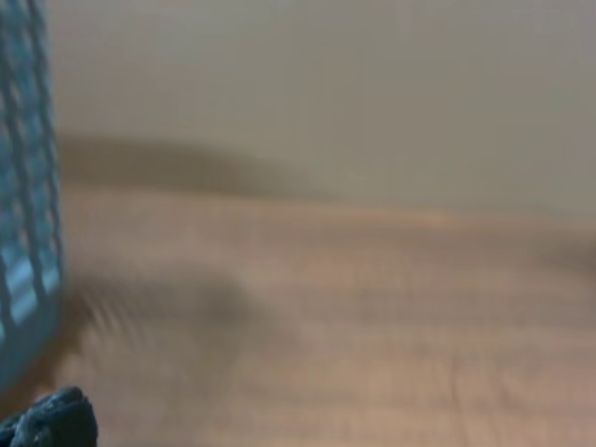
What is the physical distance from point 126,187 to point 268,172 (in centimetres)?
18.5

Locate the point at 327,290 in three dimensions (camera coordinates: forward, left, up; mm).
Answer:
(457, -28, -61)

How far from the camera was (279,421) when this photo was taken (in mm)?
321

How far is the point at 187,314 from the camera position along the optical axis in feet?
1.389

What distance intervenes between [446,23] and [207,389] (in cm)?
43.7

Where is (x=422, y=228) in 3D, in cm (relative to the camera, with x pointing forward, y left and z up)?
(57.3, -14.6, -0.6)

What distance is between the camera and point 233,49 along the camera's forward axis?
22.51 inches

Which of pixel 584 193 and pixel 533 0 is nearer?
pixel 533 0

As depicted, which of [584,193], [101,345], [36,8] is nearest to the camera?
[36,8]

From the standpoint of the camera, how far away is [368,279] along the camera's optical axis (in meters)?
0.473

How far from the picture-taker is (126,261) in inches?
19.78

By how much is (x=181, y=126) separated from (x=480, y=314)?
1.345 feet

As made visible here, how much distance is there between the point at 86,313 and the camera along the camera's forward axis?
16.75 inches

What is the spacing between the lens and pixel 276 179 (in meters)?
0.638

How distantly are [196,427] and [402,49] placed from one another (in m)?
0.433

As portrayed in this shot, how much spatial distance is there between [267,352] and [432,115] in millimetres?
347

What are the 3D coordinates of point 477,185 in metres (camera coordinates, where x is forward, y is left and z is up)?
(0.605, -0.225, 0.047)

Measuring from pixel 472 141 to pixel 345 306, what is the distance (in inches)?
11.09

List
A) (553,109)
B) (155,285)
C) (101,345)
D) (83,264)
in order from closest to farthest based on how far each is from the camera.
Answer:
(101,345) → (155,285) → (83,264) → (553,109)

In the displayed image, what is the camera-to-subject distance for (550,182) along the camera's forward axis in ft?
1.936

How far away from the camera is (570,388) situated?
34.1cm

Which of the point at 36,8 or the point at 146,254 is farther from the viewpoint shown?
the point at 146,254

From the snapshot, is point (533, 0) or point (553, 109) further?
point (553, 109)
